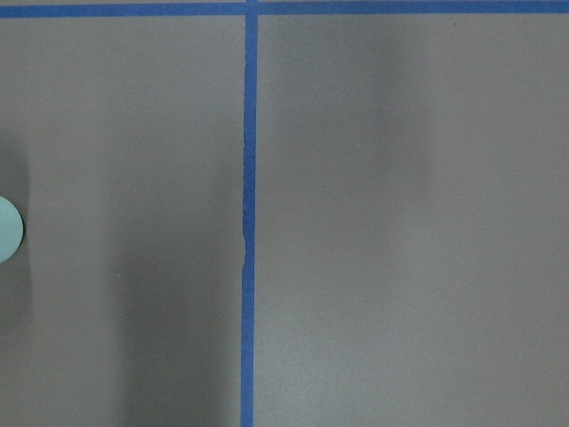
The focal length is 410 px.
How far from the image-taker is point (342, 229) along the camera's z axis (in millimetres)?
326

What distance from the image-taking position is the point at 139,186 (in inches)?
13.03

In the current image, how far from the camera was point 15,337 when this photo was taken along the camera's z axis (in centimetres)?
33.4

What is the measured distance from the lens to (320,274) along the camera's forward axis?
0.327 metres

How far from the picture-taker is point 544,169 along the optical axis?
1.055 feet

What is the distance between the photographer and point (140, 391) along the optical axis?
332 mm

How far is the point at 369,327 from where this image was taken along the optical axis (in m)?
0.326

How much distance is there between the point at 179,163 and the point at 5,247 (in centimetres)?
14.5

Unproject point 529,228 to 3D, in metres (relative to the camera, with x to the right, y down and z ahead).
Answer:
(0.193, 0.013, 0.322)

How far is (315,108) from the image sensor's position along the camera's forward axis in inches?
12.85

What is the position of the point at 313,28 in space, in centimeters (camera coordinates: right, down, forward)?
(2.3, -14.6, 32.6)

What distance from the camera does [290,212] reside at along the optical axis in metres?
0.328

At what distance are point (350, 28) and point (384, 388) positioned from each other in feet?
0.943

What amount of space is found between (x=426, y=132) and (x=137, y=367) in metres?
0.299

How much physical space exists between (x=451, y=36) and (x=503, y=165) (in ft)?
0.358

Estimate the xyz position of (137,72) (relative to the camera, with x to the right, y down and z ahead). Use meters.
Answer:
(-0.119, -0.112, 0.330)

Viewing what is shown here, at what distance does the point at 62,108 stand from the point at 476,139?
0.332 m

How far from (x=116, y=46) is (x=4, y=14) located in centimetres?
9.7
